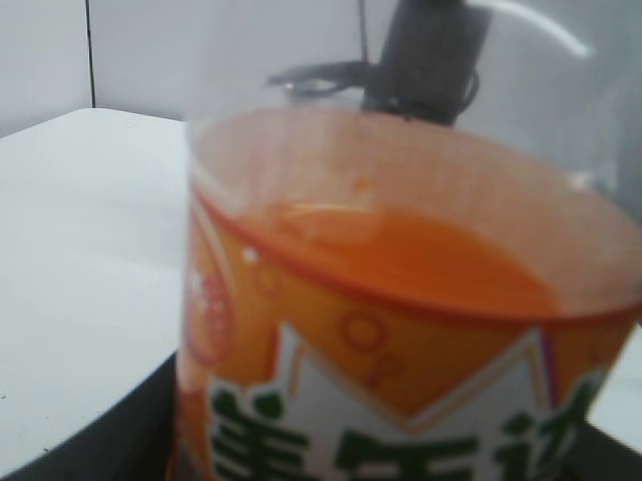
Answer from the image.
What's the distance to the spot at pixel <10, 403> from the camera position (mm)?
224 millimeters.
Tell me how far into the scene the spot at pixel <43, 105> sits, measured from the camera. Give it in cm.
60.1 centimeters.
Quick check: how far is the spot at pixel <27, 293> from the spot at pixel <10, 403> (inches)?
3.5 inches.
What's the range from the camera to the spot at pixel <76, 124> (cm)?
58.5 centimeters.
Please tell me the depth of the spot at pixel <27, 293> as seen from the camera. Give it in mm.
296 millimeters.
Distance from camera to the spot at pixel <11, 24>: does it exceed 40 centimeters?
Yes.
